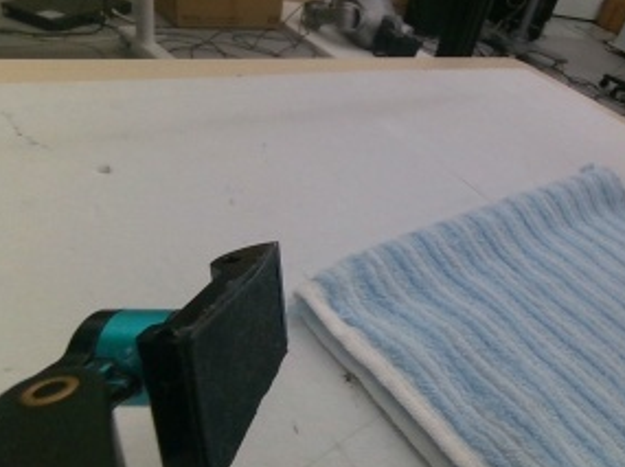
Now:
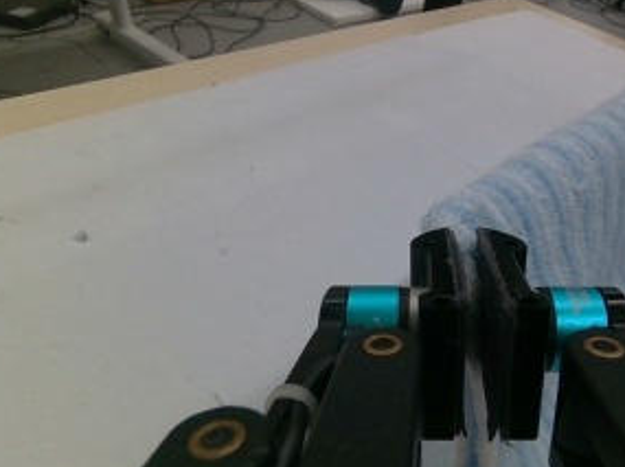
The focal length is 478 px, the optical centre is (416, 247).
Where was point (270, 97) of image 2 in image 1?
[289, 95]
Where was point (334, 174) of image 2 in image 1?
[338, 162]
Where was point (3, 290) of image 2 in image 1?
[30, 197]
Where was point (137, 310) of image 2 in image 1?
[148, 233]
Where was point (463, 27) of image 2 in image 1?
[468, 72]
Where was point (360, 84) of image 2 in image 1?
[370, 99]
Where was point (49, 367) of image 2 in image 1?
[63, 262]
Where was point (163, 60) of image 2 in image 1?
hidden
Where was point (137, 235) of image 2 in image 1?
[155, 177]
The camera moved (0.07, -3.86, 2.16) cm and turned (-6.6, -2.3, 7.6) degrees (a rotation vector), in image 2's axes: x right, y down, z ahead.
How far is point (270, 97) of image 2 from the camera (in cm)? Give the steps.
Same point in image 1: (289, 95)
Lens distortion: small
Without the rotation = (289, 95) rotated by (6.6, 2.3, -7.6) degrees = (281, 52)
Parallax in y = 52 - 97 = -45 px
Pixels from centre = 52 - 247 = -195 px
Depth = (focal length * move down - pixels from centre * move ahead) / parallax = (478 * (-3.86) - (-195) * 2.16) / (-45) = (-1845.08 - (-421.2)) / (-45) = -1423.88 / (-45) = 31.6 cm
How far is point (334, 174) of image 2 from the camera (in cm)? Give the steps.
Same point in image 1: (338, 162)
Lens distortion: small
Without the rotation = (338, 162) rotated by (6.6, 2.3, -7.6) degrees = (341, 115)
Parallax in y = 115 - 174 = -59 px
Pixels from centre = 115 - 247 = -132 px
Depth = (focal length * move down - pixels from centre * move ahead) / parallax = (478 * (-3.86) - (-132) * 2.16) / (-59) = (-1845.08 - (-285.12)) / (-59) = -1559.96 / (-59) = 26.4 cm
